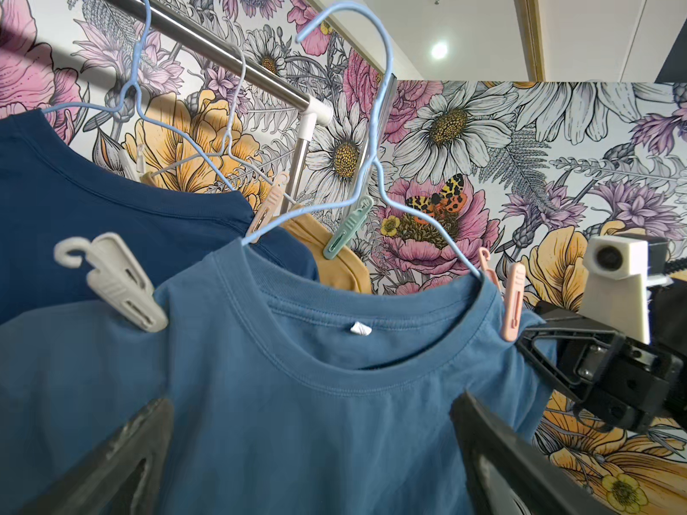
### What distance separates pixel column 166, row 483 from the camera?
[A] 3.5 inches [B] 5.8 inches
[B] 5.8 inches

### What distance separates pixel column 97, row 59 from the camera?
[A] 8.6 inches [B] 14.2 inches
[B] 14.2 inches

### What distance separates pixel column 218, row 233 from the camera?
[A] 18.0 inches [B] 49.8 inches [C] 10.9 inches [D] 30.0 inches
[C] 10.9 inches

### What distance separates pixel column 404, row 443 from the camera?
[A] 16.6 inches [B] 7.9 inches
[B] 7.9 inches

